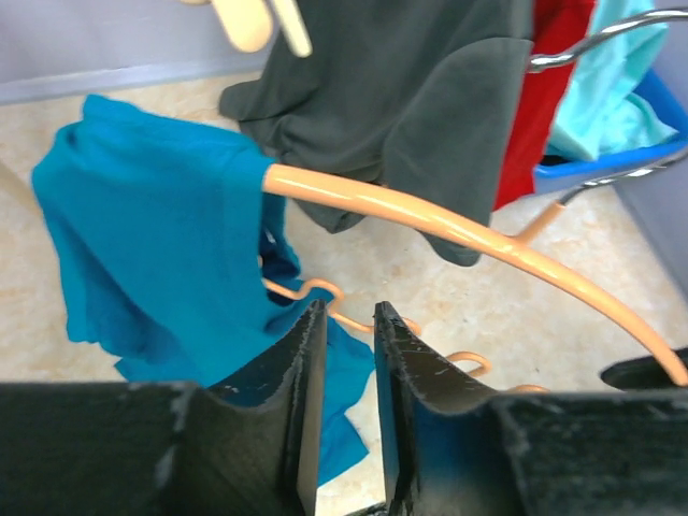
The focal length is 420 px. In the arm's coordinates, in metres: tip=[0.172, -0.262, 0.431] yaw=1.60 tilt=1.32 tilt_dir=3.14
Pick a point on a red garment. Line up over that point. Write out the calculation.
Red garment: at (562, 20)
Where the gripper would land: (315, 419)
Offset right in the picture ≈ 0.137 m
Offset up in the picture ≈ 0.203 m
Picture right, in the arm's axes = (cos(yaw), sin(yaw)) = (cos(1.60), sin(1.60)) = (-0.029, 1.000)
Picture up, in the arm's axes = (-sin(yaw), cos(yaw)) = (-1.000, -0.029)
Move = offset right * picture right + offset up * picture up = 0.137 * (-0.029, 1.000) + 0.203 * (-1.000, -0.029) = (-0.207, 0.131) m
New position = tip + move = (0.172, -0.262) + (-0.207, 0.131) = (-0.035, -0.131) m
Length of the move = sqrt((-0.207)^2 + 0.131^2) = 0.245 m
Lined up already (within 0.02 m)? 0.245 >= 0.02, so no
